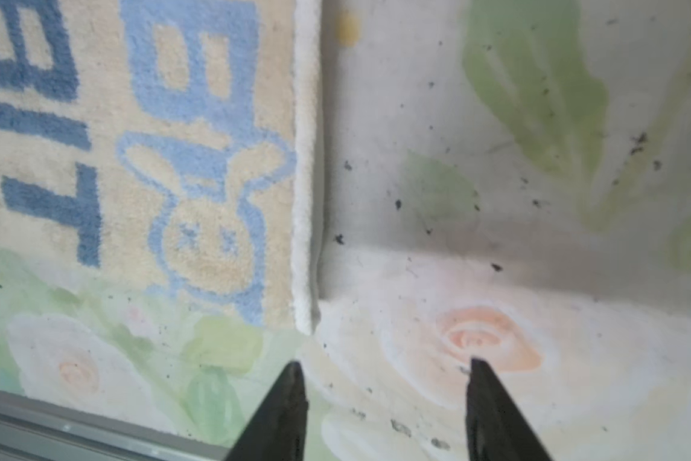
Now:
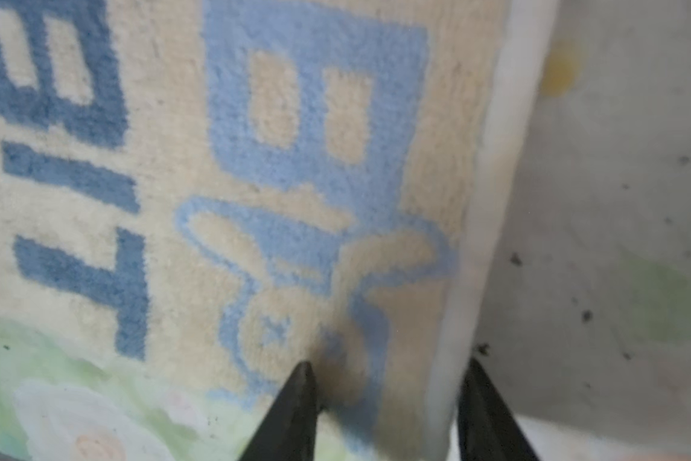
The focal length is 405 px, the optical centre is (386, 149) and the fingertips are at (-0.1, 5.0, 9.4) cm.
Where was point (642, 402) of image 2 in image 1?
[445, 267]
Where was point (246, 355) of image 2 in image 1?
[166, 257]
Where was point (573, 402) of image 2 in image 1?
[403, 274]
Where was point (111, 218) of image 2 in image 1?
[72, 155]
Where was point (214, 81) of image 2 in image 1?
[132, 46]
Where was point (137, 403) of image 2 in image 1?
[104, 323]
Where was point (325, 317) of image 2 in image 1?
[223, 219]
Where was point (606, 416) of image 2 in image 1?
[425, 283]
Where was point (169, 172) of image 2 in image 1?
[109, 115]
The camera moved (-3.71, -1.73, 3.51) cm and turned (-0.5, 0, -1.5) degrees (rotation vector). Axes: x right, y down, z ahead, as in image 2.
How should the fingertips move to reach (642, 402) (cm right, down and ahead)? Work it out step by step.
Match in image 1: (445, 267)
Lens distortion: small
Corrected for the turn = (445, 267) rotated by (0.5, 0, 1.5) degrees = (442, 265)
Disparity in x = 442 − 642 = -200 px
Pixels from centre = 442 − 386 = 56 px
Depth = (focal length × move right − pixels from centre × move ahead) ÷ disparity = (405 × (-3.71) − 56 × 3.51) ÷ (-200) = (-1502.55 − 196.56) ÷ (-200) = -1699.11 ÷ (-200) = 8.5 cm
Right of the camera ≈ 5.4 cm
Down from the camera ≈ 4.9 cm
From the fingertips = (right, down, depth) − fingertips = (5.4, 4.9, 8.5) − (-0.1, 5.0, 9.4) = (5.5, -0.1, -0.9) cm
Would the fingertips close on that exact spot? no
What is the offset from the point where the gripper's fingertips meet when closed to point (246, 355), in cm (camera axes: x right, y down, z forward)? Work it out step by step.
Match in image 1: (166, 257)
Lens distortion: small
Corrected for the turn = (166, 257) rotated by (0.5, 0, 1.5) degrees = (164, 247)
Disparity in y = 247 − 355 = -108 px
Pixels from centre = 247 − 149 = 98 px
Depth = (focal length × move down − pixels from centre × move ahead) ÷ disparity = (405 × (-1.73) − 98 × 3.51) ÷ (-108) = (-700.65 − 343.98) ÷ (-108) = -1044.63 ÷ (-108) = 9.7 cm
Right of the camera ≈ -3.3 cm
Down from the camera ≈ 4.5 cm
From the fingertips = (right, down, depth) − fingertips = (-3.3, 4.5, 9.7) − (-0.1, 5.0, 9.4) = (-3.2, -0.5, 0.3) cm
Would the fingertips close on that exact spot? maybe
